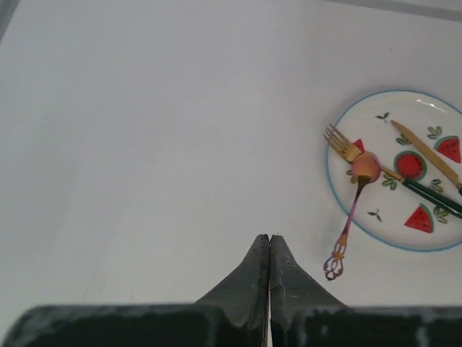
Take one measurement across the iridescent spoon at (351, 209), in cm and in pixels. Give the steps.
Actual size ≈ 15.8 cm
Edge pixels: (328, 280), (371, 153)
Size in pixels = √((371 − 328)² + (280 − 153)²) = 134 px
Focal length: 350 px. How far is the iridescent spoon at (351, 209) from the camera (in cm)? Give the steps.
Distance from the camera = focal length × actual size ÷ size in pixels = 350 × 15.8 ÷ 134 = 41.3 cm
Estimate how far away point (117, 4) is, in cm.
47.8
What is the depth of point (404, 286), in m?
0.39
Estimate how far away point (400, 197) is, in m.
0.41
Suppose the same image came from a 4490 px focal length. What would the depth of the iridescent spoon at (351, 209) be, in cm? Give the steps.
Distance from the camera = focal length × actual size ÷ size in pixels = 4490 × 15.8 ÷ 134 = 529.4 cm
